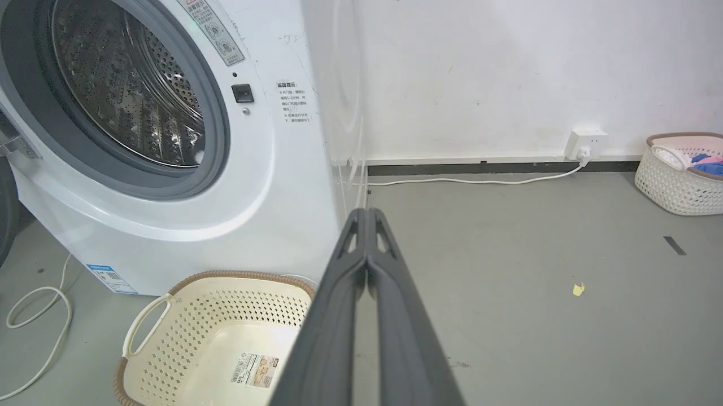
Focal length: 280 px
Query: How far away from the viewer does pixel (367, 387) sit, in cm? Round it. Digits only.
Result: 49
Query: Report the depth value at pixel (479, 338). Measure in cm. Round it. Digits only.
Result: 55
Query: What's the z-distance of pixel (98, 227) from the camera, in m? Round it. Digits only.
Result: 0.50
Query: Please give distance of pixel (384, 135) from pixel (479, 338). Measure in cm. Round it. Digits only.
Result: 62
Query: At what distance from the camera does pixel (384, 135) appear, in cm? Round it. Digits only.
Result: 89
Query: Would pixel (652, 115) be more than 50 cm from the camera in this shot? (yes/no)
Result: Yes
